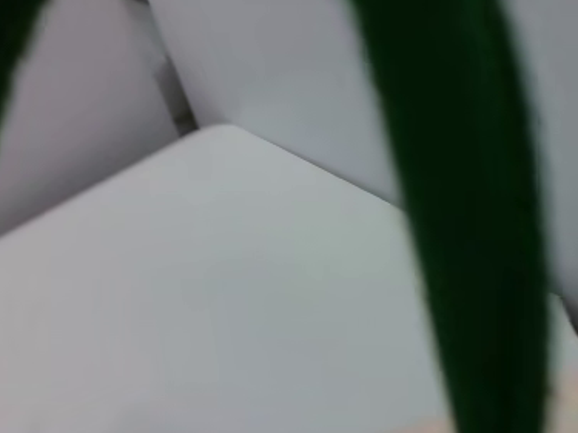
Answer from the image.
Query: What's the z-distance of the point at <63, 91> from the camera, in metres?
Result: About 0.740 m
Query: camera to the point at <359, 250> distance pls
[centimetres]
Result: About 55.1 cm
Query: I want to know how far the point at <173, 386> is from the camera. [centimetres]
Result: About 50.1 cm
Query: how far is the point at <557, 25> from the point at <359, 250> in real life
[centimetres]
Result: About 20.0 cm
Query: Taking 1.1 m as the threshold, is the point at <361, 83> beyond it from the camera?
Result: No
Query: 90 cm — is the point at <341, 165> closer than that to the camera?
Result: Yes
